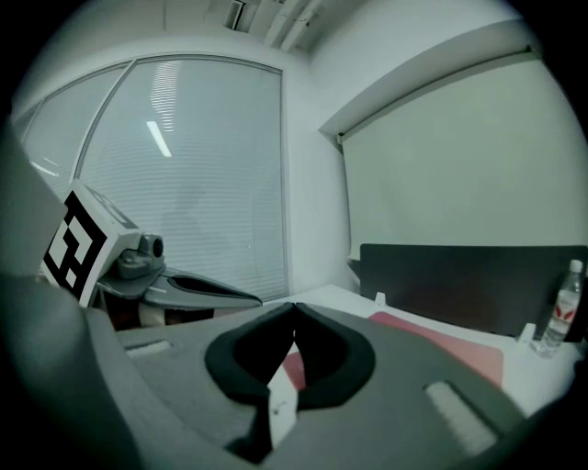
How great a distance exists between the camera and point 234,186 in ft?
2.01

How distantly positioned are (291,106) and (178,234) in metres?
1.03

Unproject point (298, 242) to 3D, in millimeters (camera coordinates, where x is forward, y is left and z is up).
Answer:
(734, -26, -48)

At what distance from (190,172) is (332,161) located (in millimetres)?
849

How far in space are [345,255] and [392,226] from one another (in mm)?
379

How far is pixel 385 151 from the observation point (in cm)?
59.0

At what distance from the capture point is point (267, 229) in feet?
2.25

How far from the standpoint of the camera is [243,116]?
2.057 ft

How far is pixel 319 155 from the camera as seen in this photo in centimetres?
82.6

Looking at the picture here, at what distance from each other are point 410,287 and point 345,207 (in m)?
0.65

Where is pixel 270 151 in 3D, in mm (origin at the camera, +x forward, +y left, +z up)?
(702, 126, 457)

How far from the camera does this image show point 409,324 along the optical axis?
1.056 ft

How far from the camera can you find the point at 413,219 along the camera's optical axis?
1.661 feet

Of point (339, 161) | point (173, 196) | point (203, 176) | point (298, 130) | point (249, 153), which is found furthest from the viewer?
point (339, 161)

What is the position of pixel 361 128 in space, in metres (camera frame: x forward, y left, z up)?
(0.689, -0.426, 0.662)

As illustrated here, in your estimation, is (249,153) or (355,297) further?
(249,153)

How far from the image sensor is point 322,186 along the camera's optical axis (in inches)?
32.37

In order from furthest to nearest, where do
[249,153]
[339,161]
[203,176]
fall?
[339,161]
[249,153]
[203,176]

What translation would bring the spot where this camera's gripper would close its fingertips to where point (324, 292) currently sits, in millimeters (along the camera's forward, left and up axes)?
(587, -174, -259)

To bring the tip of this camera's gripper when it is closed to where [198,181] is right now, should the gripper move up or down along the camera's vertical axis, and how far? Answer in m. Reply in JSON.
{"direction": "up", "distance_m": 0.291}

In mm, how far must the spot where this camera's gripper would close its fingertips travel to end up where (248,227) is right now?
578

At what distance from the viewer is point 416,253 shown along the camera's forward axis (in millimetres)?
361

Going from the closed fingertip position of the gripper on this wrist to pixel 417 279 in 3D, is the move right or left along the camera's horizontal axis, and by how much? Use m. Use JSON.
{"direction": "right", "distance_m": 0.417}

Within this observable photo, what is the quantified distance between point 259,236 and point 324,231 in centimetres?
38.8

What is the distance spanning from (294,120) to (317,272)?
0.97 meters

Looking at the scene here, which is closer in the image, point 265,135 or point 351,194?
point 265,135

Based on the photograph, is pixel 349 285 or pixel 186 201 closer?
pixel 186 201
